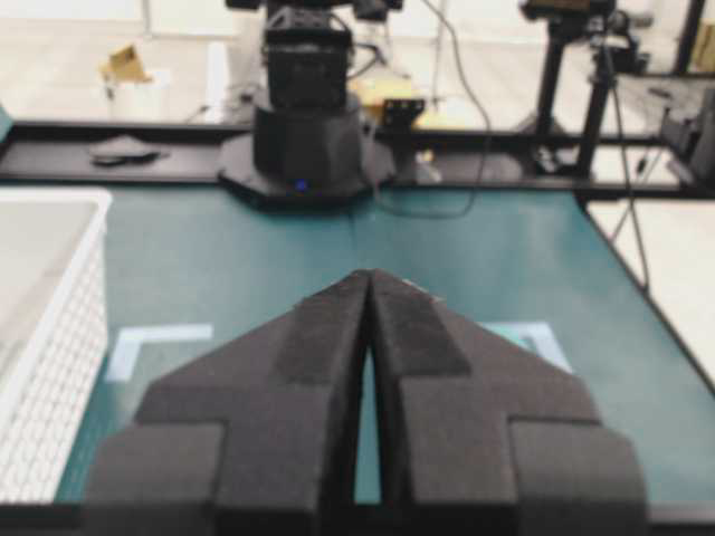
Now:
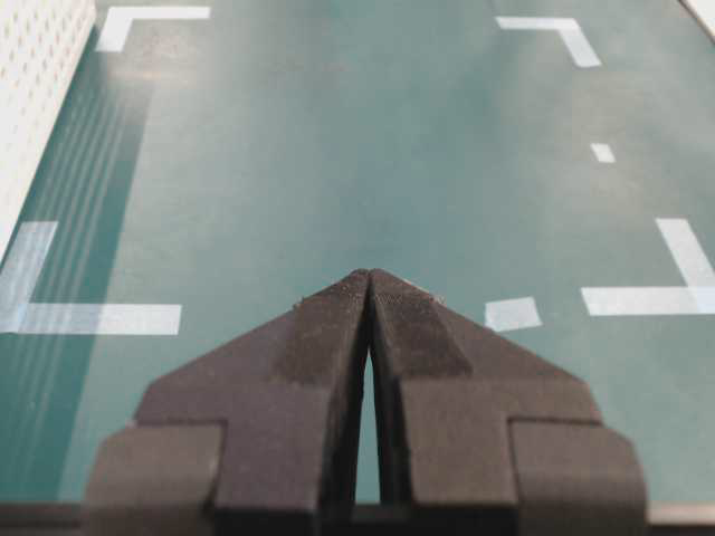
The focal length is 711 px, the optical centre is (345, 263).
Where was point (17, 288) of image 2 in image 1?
out of view
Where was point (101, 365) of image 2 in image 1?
out of view
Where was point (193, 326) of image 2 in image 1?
out of view
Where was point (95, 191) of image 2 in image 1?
out of view
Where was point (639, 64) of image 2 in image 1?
[609, 372]
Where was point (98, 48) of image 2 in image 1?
[108, 379]
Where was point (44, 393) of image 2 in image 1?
out of view
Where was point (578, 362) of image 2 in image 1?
out of view
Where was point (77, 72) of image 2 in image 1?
[88, 405]
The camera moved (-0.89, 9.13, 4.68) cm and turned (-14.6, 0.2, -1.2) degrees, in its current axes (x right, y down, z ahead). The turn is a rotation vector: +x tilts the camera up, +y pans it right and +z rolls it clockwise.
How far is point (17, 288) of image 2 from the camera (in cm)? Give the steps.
Match in image 1: out of view, so can't triangulate
Estimated depth ≈ 33.1 cm
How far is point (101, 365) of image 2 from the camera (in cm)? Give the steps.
Match in image 1: out of view, so can't triangulate
Estimated depth ≈ 30.5 cm
